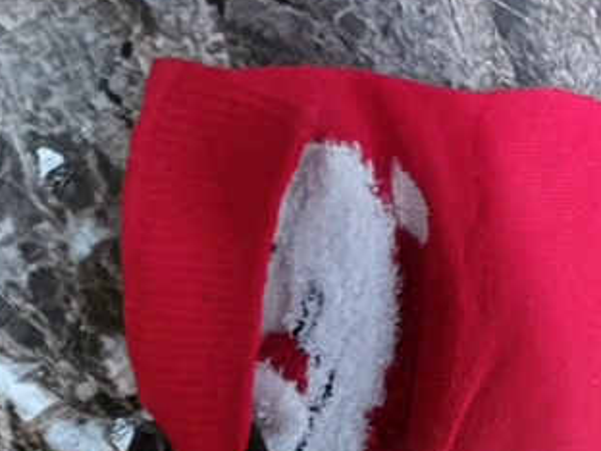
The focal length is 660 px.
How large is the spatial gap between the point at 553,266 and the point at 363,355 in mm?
40

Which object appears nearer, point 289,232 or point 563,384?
point 289,232

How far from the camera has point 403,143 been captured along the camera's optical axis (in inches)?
3.83

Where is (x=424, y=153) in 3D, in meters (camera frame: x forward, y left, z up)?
(0.099, -0.019, 0.011)

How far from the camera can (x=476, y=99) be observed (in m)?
0.106

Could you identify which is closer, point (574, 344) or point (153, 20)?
point (153, 20)

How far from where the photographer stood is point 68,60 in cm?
8.2

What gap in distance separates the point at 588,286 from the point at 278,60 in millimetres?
70

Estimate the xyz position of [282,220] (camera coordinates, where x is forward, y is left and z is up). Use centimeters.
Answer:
(8.9, 0.2, 0.1)

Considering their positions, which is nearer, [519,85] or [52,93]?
[52,93]

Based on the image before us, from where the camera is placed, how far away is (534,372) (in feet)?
0.365

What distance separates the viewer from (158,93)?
83mm

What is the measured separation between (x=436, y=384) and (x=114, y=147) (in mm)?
60

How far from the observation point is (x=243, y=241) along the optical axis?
0.080 meters

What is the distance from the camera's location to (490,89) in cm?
10.9

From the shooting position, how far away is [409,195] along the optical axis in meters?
0.098

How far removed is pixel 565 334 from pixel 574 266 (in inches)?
0.48

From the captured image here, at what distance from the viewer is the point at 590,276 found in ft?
0.380

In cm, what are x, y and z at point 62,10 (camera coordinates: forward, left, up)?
(8.1, 3.1, 2.9)

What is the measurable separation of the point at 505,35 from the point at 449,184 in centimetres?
3.1
